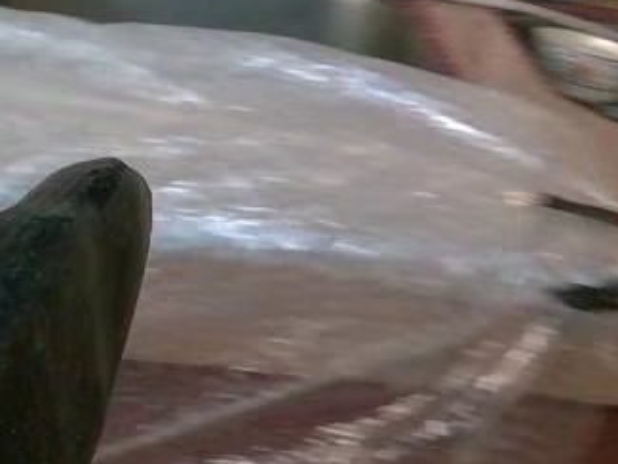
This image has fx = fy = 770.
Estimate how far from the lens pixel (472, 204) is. 33.7 cm or so.
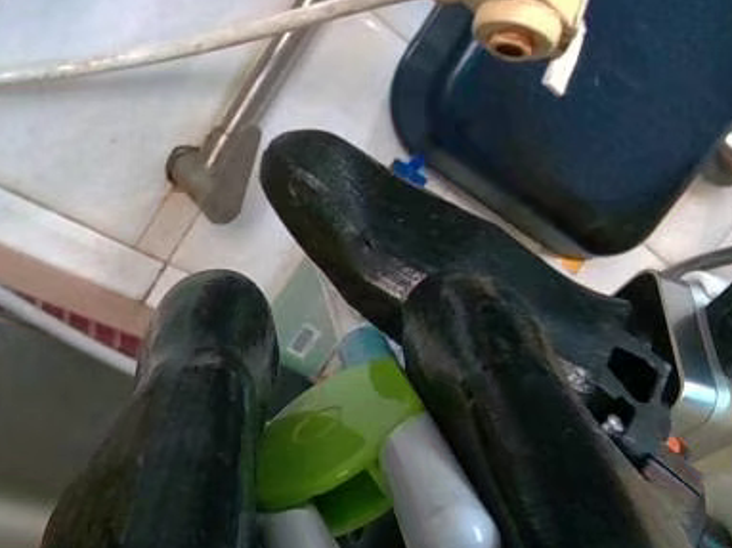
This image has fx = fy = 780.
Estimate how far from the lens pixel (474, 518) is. 6.8 cm or so.
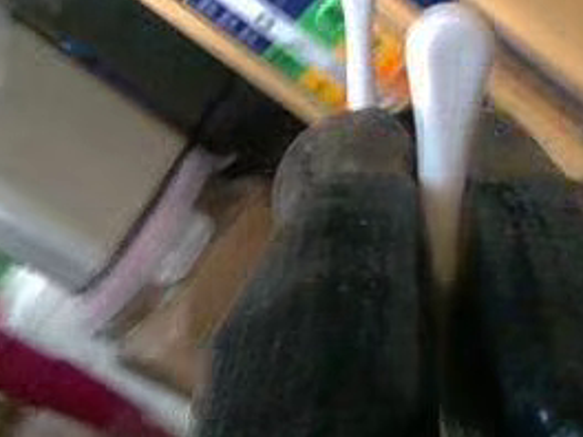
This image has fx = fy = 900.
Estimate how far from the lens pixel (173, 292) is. 45.8 cm or so.
